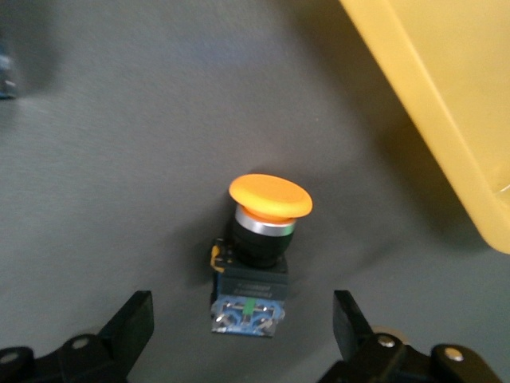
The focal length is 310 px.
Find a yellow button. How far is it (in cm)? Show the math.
Position in the image: (273, 199)
Opposite edges: (229, 188), (310, 208)
Span in pixels = sqrt((310 - 229)^2 + (208 - 188)^2) = 83 px
Actual span: about 3.8 cm
Depth = focal length * actual span / span in pixels = 310 * 3.8 / 83 = 14.2 cm
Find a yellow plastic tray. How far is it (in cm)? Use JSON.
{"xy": [441, 51], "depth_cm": 14.9}
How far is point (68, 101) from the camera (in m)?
0.138
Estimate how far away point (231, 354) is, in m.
0.196
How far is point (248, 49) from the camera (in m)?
0.140
